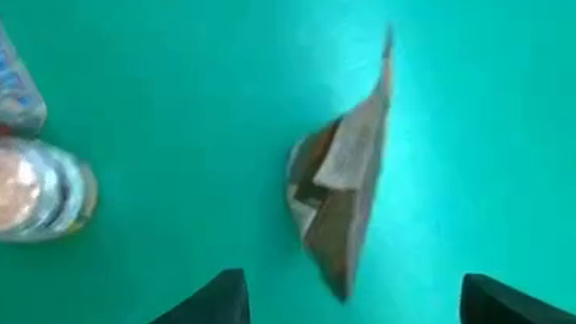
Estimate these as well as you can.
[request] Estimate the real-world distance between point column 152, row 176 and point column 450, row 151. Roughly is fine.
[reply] 15 cm
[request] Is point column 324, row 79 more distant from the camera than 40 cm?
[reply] no
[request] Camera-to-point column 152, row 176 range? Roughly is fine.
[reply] It's 25 cm away.
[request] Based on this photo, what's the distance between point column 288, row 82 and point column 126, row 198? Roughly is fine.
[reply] 10 cm
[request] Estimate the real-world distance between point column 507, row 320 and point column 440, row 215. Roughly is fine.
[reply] It's about 18 cm.
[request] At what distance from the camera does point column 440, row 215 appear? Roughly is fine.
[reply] I'd say 25 cm.
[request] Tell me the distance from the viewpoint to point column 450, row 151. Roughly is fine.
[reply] It's roughly 26 cm from the lens.
